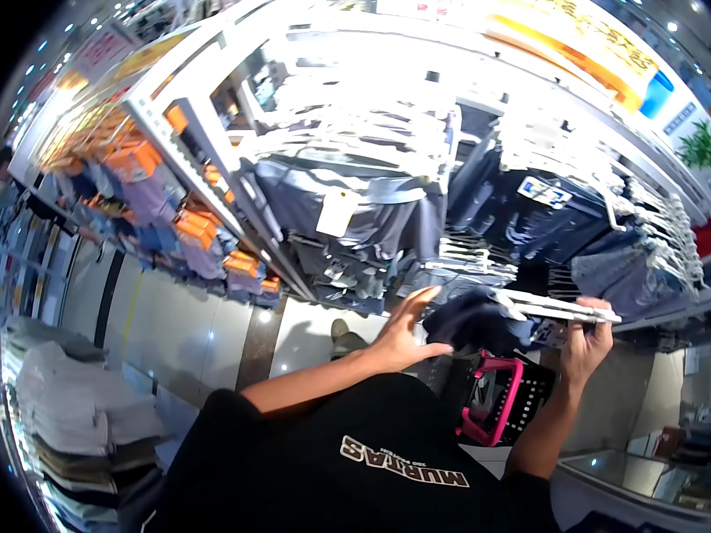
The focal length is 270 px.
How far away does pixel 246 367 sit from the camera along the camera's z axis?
5.198 feet

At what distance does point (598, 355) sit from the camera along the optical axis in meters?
0.234

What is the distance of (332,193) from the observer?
409 millimetres

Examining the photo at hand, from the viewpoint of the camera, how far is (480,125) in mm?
457

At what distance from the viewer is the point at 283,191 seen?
0.431 metres

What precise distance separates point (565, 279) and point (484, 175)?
22.68 inches

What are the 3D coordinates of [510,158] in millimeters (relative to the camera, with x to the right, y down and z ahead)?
(237, -176, 352)

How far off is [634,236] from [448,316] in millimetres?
474

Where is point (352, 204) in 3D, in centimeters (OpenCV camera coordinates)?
(-0.6, -9.7, 42.1)

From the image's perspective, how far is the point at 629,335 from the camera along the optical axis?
4.954ft

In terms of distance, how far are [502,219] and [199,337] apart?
196.0 cm

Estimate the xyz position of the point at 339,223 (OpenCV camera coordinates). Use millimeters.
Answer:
(-27, -71, 449)

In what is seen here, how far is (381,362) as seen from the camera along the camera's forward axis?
0.391 meters

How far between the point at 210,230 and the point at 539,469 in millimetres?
851

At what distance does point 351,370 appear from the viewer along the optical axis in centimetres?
38.9

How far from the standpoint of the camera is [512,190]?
42.5cm
